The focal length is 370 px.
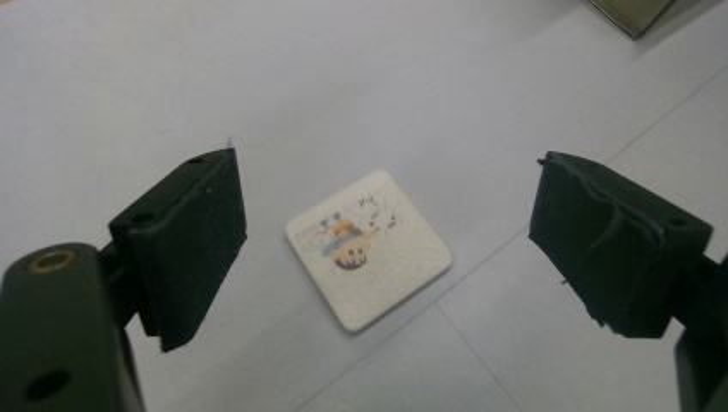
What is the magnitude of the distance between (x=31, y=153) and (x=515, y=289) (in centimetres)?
24.3

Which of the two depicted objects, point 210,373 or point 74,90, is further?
point 74,90

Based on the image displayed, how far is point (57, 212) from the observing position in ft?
0.57

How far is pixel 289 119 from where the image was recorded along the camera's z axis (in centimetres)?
19.8

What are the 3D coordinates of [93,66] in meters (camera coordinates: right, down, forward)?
(-0.154, -0.080, 0.210)

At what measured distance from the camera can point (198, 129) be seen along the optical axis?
19.4 cm

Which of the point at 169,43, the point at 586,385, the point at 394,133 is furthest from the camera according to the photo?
the point at 169,43

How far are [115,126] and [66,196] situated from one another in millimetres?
43

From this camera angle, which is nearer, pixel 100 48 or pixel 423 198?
pixel 423 198

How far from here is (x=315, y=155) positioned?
189 millimetres

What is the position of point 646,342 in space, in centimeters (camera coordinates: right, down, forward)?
(11.6, 5.6, 15.2)

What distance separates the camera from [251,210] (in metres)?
0.18

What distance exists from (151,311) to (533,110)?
19.8cm

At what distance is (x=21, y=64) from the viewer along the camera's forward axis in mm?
210

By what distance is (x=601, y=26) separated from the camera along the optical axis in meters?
0.23

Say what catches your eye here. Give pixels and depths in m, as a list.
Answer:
- small square coaster (370, 249): 0.163 m

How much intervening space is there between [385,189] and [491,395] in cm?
9.6

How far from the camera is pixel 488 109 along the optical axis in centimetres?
20.2
